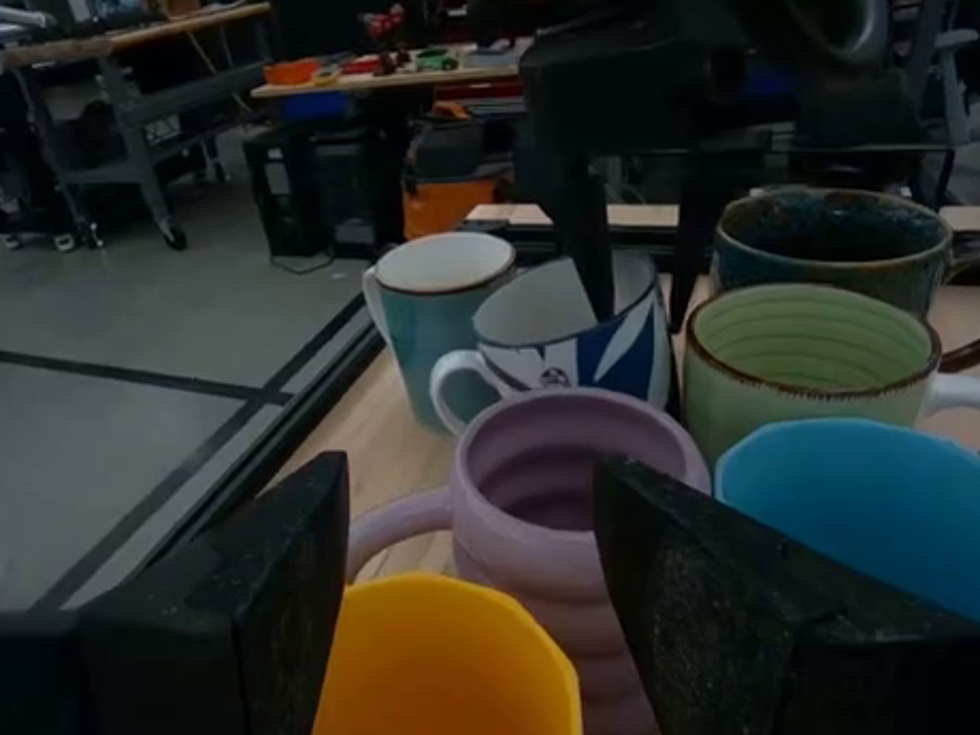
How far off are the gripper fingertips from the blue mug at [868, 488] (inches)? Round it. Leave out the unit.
7
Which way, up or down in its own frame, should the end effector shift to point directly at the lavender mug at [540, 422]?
down
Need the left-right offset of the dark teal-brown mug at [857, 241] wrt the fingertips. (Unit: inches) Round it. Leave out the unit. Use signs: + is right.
8
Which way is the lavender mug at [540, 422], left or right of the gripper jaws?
right
